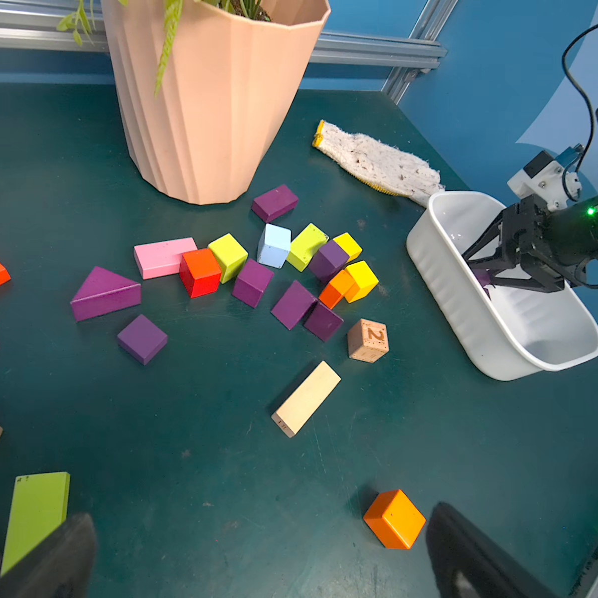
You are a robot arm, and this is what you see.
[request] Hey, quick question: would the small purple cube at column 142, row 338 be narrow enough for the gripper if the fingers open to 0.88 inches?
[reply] No.
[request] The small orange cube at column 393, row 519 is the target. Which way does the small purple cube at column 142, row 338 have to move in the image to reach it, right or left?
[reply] right
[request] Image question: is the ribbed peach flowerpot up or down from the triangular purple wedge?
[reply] up
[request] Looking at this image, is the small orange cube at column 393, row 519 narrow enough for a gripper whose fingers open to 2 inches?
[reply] Yes.
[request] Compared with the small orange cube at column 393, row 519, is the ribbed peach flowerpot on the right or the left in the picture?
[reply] left
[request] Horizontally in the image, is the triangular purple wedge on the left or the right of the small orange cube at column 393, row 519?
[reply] left
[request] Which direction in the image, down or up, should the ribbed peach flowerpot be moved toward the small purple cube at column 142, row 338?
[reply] down
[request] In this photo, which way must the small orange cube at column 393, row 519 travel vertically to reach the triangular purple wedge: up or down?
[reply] up
